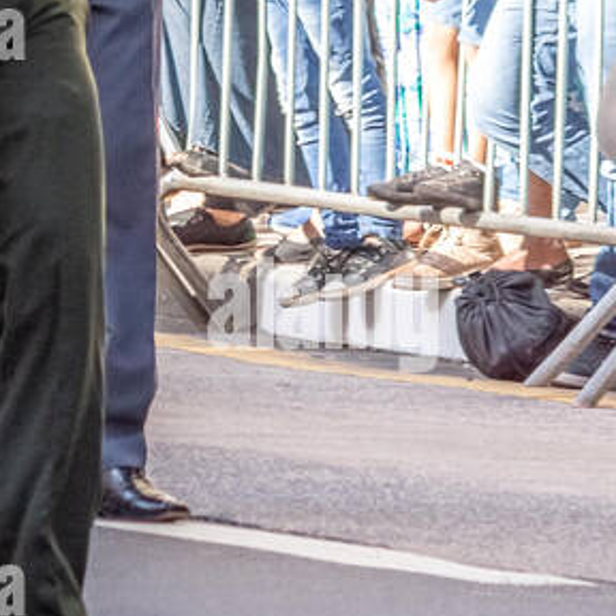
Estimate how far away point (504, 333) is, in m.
11.320
